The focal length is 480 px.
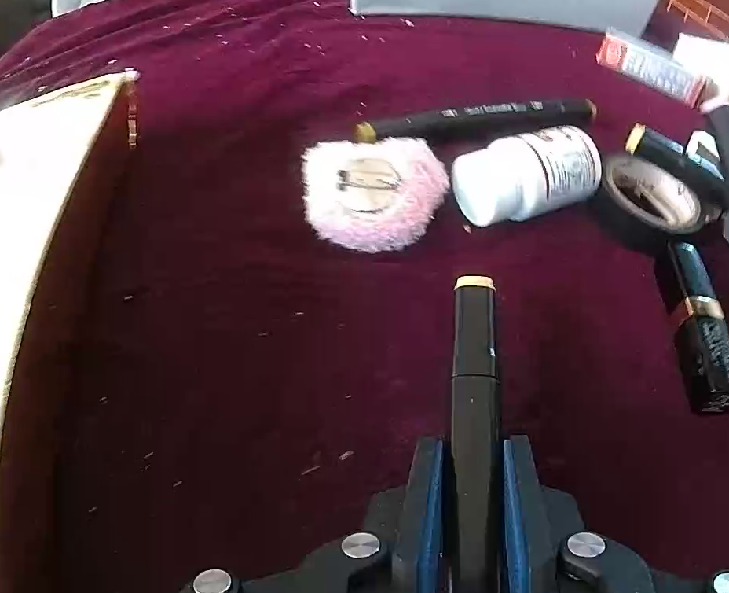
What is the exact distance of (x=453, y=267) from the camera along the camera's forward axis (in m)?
0.184

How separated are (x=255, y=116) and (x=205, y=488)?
20.3 cm

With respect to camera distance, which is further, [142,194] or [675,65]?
[675,65]

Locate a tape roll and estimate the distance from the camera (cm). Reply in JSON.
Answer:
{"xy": [657, 201], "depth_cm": 20.4}

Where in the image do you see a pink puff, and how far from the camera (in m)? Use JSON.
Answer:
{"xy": [375, 193], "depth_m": 0.179}

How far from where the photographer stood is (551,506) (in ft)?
0.278

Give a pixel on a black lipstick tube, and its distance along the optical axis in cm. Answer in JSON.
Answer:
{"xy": [701, 343], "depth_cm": 14.0}

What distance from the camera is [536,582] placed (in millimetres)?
65

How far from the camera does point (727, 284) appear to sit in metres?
0.179

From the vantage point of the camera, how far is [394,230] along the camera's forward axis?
0.589 ft

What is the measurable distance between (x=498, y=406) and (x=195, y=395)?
9.7 centimetres

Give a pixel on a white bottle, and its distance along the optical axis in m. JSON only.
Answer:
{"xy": [528, 174], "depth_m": 0.180}

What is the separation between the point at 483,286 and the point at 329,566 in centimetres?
9.8

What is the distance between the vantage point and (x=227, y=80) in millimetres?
292

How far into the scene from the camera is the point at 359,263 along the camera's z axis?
0.609 feet

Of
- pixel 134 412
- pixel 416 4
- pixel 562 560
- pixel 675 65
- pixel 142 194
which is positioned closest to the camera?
pixel 562 560

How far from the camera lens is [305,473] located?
0.134 metres

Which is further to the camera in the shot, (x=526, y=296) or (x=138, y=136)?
(x=138, y=136)

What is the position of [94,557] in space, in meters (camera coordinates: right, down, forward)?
(-0.088, 0.075, 0.116)

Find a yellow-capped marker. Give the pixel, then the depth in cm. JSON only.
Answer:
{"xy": [473, 119], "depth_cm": 23.3}

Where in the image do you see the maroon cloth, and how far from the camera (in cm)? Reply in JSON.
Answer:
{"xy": [276, 351], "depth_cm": 16.1}

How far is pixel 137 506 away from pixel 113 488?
1.1 centimetres

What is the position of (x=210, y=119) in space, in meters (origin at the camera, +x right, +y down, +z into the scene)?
(-0.093, -0.102, 0.259)
